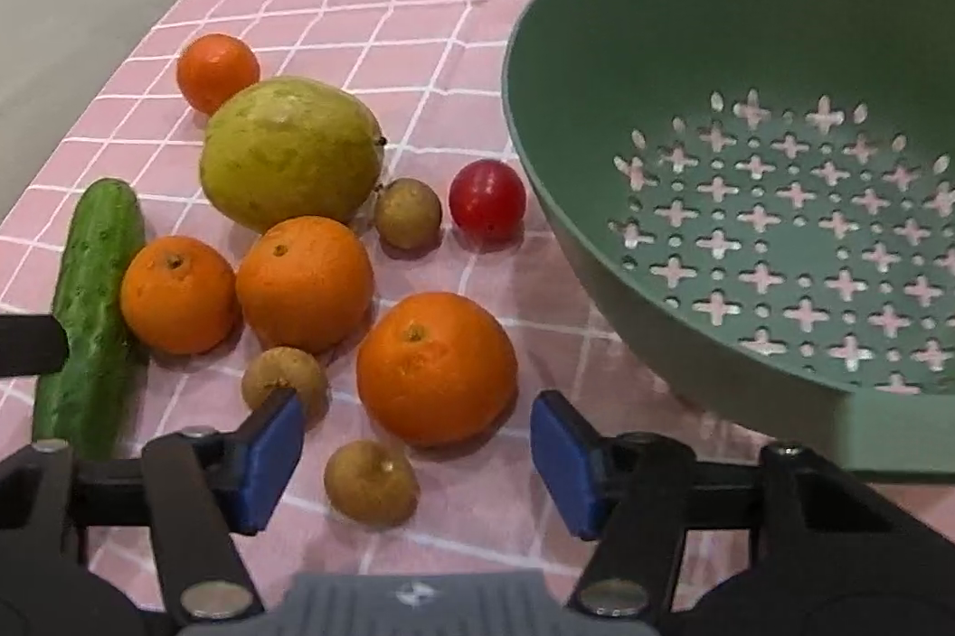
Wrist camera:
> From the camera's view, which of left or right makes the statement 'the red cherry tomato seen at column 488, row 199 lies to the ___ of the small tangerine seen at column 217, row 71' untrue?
Left
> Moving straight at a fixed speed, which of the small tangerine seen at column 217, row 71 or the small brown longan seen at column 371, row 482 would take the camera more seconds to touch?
The small tangerine
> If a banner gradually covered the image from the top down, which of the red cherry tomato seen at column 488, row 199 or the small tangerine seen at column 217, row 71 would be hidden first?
The small tangerine
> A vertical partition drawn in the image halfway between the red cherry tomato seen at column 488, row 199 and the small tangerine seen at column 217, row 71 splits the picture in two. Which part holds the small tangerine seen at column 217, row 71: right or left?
Left
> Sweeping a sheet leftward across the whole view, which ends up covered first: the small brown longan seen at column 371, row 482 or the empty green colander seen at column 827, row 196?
The empty green colander
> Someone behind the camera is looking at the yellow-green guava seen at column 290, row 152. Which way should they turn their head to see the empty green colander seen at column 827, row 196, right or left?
Right
